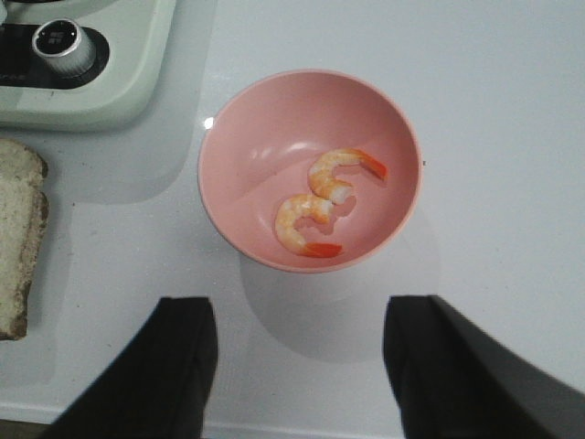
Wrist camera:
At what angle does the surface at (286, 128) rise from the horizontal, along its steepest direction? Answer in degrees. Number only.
60
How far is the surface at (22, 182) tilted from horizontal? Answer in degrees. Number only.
3
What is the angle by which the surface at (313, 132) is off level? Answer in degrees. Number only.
53
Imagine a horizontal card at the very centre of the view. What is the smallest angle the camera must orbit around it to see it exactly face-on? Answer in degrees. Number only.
20
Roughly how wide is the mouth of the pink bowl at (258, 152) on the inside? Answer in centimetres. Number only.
12.9
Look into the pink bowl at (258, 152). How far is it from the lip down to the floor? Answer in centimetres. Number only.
5.1
